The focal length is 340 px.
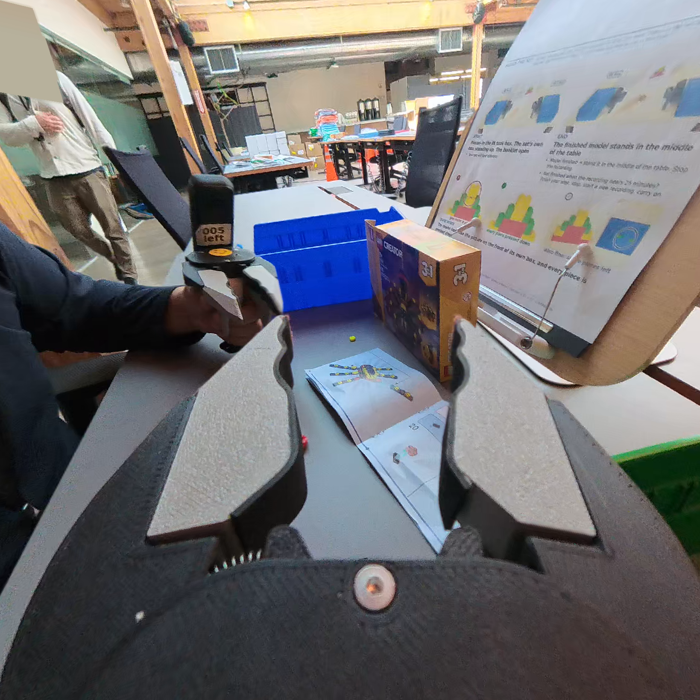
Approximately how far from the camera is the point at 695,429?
275mm

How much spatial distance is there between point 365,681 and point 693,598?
0.05 m

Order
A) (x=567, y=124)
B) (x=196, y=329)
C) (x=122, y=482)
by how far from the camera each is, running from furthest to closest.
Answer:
(x=196, y=329) > (x=567, y=124) > (x=122, y=482)

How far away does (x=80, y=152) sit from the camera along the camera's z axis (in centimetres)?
250.3

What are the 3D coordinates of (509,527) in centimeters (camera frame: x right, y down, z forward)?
(2.9, 3.2, 6.0)

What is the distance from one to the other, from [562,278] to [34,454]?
53.9 centimetres

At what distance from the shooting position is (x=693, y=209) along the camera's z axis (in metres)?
0.21

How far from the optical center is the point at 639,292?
0.781ft

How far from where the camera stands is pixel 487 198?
0.39 meters

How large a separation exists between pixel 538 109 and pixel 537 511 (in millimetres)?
421

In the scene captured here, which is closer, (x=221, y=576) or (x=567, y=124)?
(x=221, y=576)

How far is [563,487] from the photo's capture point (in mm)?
66

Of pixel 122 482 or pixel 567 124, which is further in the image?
pixel 567 124

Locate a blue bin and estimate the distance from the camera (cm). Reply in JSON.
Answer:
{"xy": [317, 260], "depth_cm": 52.3}

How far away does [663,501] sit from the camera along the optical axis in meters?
0.17

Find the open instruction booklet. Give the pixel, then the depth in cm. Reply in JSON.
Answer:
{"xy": [375, 402], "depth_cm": 34.4}

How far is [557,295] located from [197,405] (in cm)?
30.8

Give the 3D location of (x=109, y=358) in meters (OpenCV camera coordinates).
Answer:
(-0.402, 0.013, 0.611)

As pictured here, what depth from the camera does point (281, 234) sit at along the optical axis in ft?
2.26
